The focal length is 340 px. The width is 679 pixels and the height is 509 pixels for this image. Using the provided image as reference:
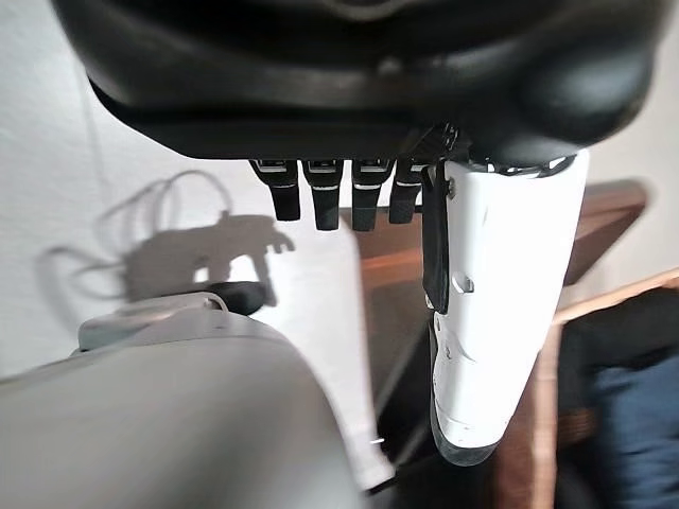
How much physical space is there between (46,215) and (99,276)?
105mm

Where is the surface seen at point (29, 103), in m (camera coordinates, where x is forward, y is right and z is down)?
(0.448, -0.419, -0.193)

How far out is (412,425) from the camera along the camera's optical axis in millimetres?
657

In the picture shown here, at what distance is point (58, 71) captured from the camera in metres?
0.449

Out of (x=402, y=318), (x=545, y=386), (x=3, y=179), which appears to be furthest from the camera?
(x=402, y=318)

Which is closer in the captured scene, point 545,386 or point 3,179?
point 545,386

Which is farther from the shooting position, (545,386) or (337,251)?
(337,251)

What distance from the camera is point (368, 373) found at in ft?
2.035

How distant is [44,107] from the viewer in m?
0.453

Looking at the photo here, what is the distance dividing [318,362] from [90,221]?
40.6 cm

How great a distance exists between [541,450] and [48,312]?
1.992 ft

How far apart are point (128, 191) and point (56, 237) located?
111 millimetres

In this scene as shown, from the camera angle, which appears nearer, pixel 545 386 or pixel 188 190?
pixel 545 386

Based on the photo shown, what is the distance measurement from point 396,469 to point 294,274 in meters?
0.428

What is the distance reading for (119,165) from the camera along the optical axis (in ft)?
1.609

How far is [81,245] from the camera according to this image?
1.580 feet

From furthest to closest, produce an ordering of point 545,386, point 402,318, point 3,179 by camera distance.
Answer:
point 402,318, point 3,179, point 545,386

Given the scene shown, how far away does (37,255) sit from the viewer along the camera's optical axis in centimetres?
46.7

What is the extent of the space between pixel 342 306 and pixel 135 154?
0.393m

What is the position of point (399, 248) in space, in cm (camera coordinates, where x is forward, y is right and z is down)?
(62.6, 9.4, -0.2)

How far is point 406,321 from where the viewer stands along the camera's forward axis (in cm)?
63.7

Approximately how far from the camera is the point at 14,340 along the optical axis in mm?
461

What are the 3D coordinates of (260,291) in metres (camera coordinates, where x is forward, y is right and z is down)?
(0.556, -0.142, 0.067)
